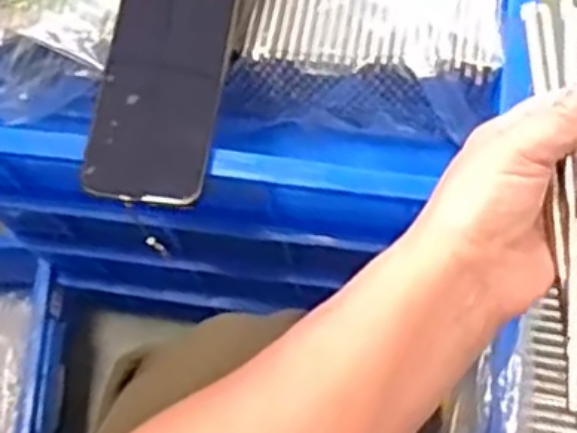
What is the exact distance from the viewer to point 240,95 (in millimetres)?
614

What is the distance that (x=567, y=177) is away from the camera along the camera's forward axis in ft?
1.37

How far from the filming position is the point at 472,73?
1.831 feet

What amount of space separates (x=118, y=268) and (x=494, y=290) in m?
0.51

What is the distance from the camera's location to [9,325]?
0.84 meters

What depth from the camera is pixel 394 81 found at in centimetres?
58.7

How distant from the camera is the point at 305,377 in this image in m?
0.37

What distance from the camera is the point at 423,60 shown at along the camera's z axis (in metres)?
0.57

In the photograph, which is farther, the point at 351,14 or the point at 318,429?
the point at 351,14

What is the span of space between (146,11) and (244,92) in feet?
0.30

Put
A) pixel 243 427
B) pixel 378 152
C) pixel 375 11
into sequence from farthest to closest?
pixel 378 152
pixel 375 11
pixel 243 427

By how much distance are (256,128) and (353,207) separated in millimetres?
92

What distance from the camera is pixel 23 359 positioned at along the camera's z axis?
0.80 m

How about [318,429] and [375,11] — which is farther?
[375,11]

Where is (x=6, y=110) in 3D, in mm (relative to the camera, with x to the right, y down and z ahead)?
(-200, -75, 630)

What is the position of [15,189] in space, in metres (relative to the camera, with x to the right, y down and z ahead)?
(-0.204, -0.021, 0.668)

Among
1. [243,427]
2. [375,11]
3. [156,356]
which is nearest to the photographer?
[243,427]

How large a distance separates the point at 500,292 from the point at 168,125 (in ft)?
0.80

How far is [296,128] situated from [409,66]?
11.1cm

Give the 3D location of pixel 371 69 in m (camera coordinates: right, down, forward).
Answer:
(0.055, -0.099, 0.581)

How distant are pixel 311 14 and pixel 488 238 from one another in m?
0.28

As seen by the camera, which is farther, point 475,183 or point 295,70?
point 295,70

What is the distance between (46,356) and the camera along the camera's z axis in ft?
2.70
